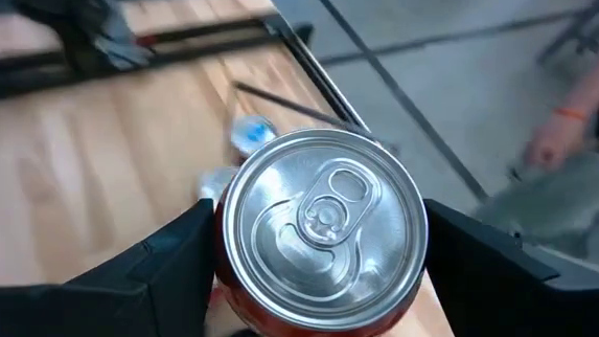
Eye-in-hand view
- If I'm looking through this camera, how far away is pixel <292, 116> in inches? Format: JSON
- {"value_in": 24.4}
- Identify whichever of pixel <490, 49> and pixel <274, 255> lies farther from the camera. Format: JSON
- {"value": "pixel <490, 49>"}
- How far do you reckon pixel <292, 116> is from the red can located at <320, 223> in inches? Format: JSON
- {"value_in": 21.4}
